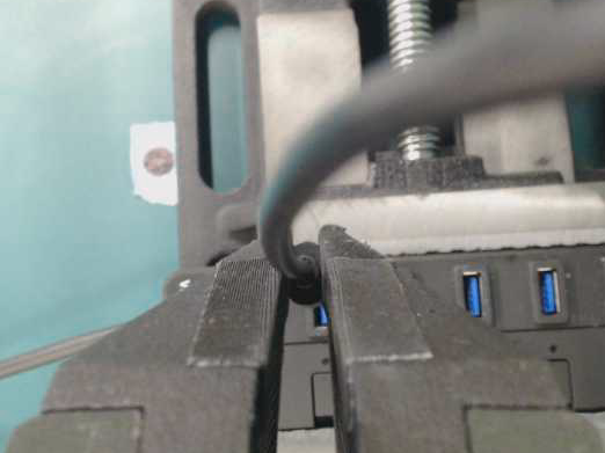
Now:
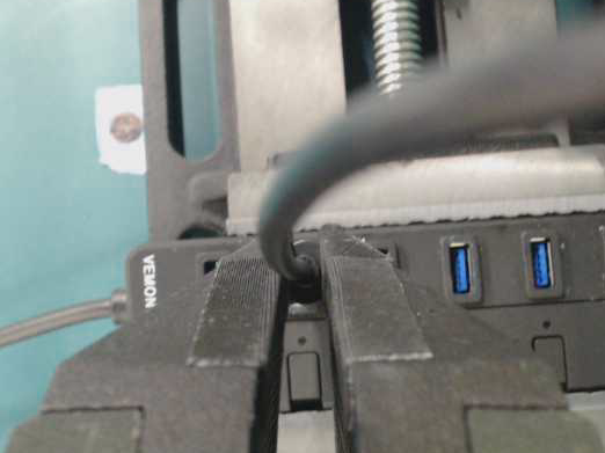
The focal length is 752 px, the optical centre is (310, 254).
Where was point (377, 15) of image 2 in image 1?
[395, 60]
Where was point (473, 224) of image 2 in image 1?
[485, 254]
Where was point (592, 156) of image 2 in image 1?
[595, 193]
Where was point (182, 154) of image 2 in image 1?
[211, 187]
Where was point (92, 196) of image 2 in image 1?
[125, 225]
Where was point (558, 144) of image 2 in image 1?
[563, 181]
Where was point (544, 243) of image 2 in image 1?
[550, 273]
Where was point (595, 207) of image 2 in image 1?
[597, 240]
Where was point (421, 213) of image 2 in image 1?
[436, 244]
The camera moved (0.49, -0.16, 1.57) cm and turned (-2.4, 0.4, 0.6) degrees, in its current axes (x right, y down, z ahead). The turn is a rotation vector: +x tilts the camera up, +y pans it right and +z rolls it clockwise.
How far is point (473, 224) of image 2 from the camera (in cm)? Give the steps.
Match in image 1: (485, 254)
Lens distortion: small
Without the rotation = (485, 254) rotated by (2.4, -0.4, -0.6) degrees = (479, 221)
Shift in x = 479 - 473 = 6 px, too small to triangulate
Depth: about 19.5 cm
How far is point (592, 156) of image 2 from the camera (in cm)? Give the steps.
Match in image 1: (595, 193)
Lens distortion: small
Without the rotation = (595, 193) rotated by (2.4, -0.4, -0.6) degrees = (589, 158)
Shift in x = 589 - 592 = -3 px, too small to triangulate
Depth: about 19.6 cm
